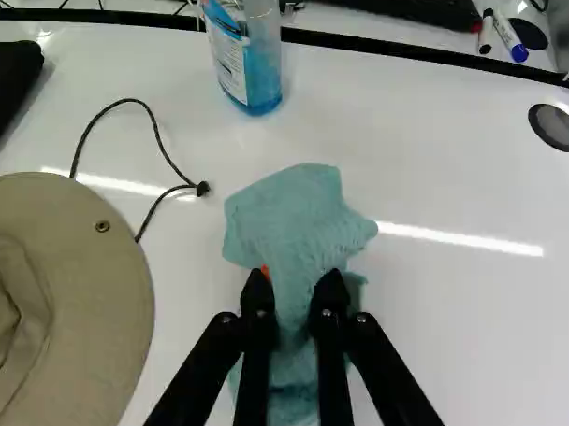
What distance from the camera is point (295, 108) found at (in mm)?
311

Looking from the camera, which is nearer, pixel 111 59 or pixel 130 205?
pixel 130 205

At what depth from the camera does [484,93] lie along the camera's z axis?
1.087ft

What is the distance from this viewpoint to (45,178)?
0.258m

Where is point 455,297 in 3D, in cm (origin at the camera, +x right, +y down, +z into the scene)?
(17.7, 8.8, 22.0)

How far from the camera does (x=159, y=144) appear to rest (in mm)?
265

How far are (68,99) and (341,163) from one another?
0.371 meters

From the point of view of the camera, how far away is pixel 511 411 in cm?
18.1

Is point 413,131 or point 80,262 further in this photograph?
point 413,131

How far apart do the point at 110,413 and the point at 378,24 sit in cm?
60.0

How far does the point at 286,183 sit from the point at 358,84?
260mm

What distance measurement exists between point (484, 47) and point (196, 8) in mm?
463

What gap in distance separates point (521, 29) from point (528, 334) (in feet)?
1.725

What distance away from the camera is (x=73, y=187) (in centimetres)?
25.5

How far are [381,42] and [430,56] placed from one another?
0.270 ft

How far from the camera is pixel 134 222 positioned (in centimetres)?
24.5

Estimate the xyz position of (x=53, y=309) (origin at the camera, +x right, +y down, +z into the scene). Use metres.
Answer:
(-0.204, 0.086, 0.195)

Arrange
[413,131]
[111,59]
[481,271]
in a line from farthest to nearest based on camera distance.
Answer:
[111,59] > [413,131] > [481,271]

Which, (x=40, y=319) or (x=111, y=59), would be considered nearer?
(x=40, y=319)

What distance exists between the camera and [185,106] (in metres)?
0.307

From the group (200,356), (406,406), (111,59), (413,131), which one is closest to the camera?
(406,406)

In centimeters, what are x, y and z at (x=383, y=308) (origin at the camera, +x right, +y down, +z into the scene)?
(9.9, 9.6, 21.5)

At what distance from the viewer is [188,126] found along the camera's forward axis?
0.965 ft
